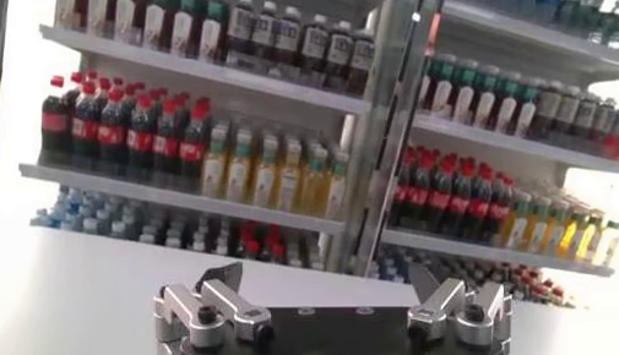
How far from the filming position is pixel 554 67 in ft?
5.07

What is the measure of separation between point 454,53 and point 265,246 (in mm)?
962

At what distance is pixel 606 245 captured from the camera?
1.37m

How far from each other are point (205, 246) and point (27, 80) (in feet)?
3.03

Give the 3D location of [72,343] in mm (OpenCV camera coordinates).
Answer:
(-222, 155, 374)

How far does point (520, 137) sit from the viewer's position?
1.28 meters

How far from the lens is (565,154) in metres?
1.30

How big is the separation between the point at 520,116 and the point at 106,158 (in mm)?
1224

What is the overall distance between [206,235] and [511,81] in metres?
1.05

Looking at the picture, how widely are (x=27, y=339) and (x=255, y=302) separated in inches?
9.59

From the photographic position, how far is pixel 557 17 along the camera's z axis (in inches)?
50.10

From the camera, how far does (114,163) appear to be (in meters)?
1.08

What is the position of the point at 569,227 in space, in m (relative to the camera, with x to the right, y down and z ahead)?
(0.849, 0.162, 1.330)

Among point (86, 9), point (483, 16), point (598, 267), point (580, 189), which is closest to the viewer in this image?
point (86, 9)

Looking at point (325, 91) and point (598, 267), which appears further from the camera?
point (598, 267)

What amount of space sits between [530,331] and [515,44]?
104.3 cm

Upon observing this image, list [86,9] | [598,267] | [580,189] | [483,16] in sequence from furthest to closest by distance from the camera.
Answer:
1. [580,189]
2. [598,267]
3. [483,16]
4. [86,9]

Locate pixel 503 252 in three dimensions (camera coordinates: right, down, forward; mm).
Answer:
(611, 237, 1286)

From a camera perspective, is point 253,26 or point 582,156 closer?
point 253,26

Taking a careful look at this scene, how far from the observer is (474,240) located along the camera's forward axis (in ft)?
4.26

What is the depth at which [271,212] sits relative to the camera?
3.734 feet

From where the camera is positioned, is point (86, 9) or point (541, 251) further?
point (541, 251)

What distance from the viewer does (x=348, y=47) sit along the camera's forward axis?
3.752 ft
